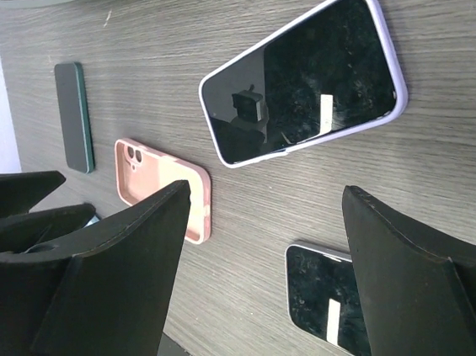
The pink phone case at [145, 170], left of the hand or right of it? left
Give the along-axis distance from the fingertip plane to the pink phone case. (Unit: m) 0.132
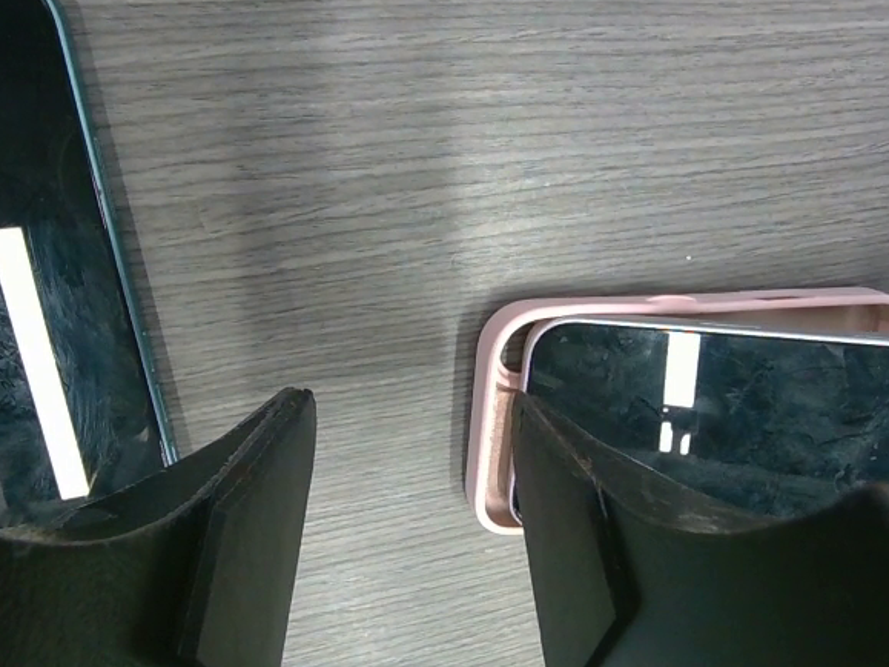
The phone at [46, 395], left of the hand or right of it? left
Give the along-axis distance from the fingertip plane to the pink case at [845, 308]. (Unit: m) 0.050
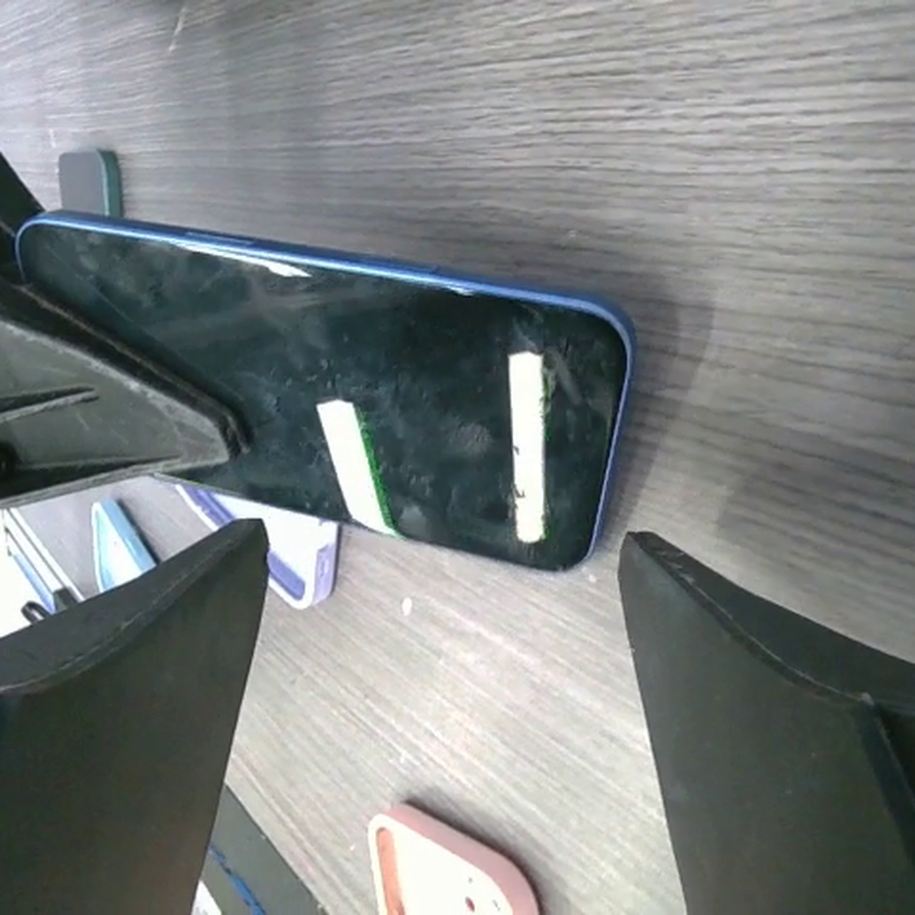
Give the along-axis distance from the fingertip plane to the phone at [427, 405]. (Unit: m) 0.032
